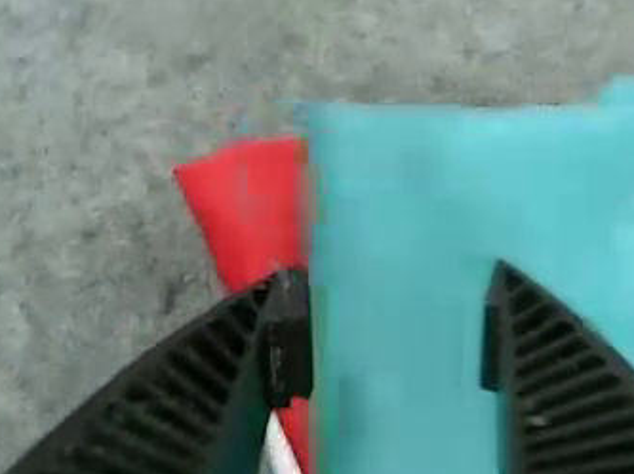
The camera sees pixel x=341, y=86 at a depth of 27.5 cm.
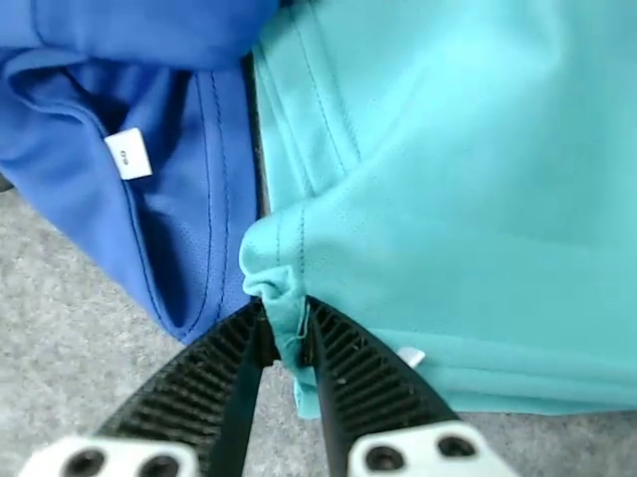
The camera sees pixel x=188, y=235 at a depth of 15.2 cm.
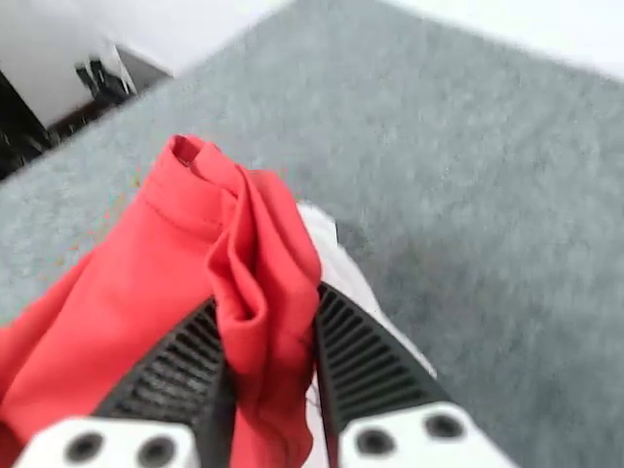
The camera sees pixel x=271, y=258 at a depth of 11.7 cm.
